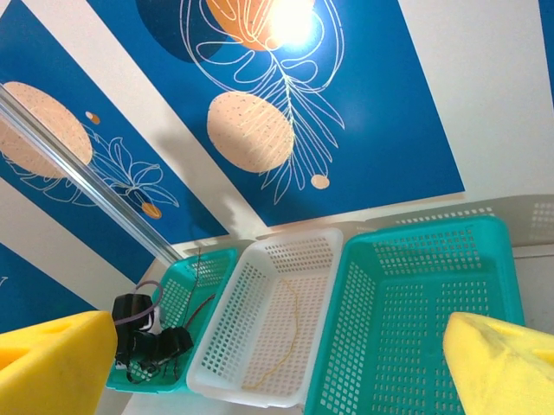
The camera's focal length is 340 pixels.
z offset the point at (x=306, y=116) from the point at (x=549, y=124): 11.5 cm
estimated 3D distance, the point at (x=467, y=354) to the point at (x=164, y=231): 95.9 cm
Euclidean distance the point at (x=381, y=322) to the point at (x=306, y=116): 38.1 cm
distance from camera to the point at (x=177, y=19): 50.3 cm
